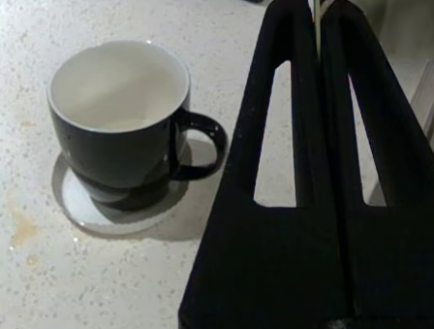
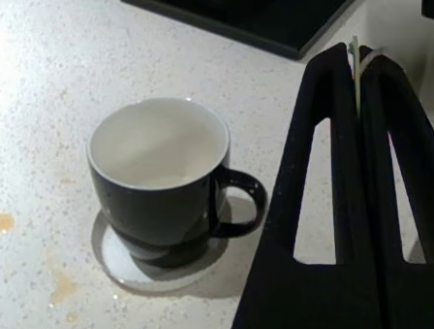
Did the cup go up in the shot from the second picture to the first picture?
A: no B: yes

B: yes

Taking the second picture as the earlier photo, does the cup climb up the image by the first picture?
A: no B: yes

B: yes

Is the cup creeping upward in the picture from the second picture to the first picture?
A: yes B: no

A: yes

